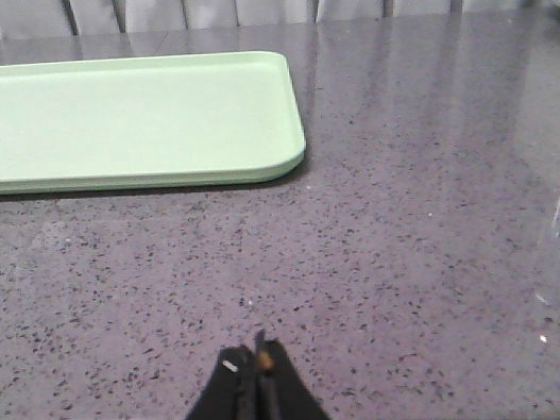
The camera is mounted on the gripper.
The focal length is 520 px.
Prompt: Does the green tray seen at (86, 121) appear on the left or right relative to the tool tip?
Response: My answer: left.

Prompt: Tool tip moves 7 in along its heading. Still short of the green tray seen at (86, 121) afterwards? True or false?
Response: True.

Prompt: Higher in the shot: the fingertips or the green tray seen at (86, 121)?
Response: The green tray seen at (86, 121) is higher in the shot.

